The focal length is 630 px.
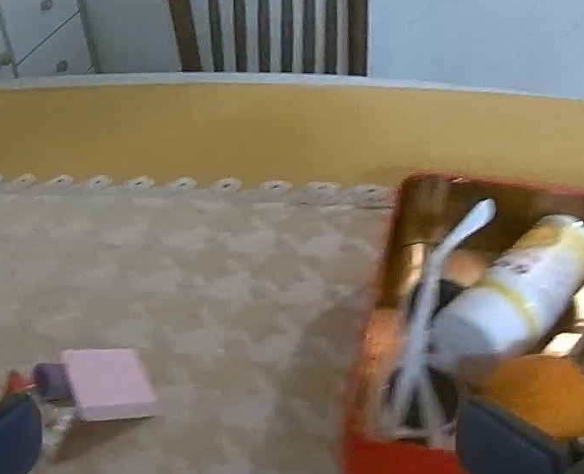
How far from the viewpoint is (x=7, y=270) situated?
41.4 cm

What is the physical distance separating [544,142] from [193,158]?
287 millimetres

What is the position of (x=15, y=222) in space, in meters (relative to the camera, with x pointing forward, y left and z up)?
(0.458, 0.211, 0.012)

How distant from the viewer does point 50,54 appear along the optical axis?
1.16 metres

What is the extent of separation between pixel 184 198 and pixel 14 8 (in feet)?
2.58

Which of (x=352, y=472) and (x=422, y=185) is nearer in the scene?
(x=352, y=472)

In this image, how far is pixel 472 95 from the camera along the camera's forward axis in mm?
558

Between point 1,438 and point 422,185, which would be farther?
point 422,185

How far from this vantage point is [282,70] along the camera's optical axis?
4.069ft

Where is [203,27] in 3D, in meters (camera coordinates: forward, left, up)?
(1.287, 0.180, 0.440)

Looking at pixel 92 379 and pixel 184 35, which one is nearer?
pixel 92 379

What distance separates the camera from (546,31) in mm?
1179

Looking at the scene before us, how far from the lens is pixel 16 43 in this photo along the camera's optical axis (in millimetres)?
1039

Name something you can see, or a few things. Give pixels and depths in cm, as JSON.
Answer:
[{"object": "pink block", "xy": [109, 384], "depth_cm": 30.9}, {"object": "white-and-yellow bottle", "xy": [519, 288], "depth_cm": 29.8}, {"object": "wooden chair", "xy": [265, 7], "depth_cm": 119.7}]

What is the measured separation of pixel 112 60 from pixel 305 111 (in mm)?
955

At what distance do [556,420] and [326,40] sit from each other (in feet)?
3.24

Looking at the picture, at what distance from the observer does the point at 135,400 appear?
307 mm

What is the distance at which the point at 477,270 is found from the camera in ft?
1.22
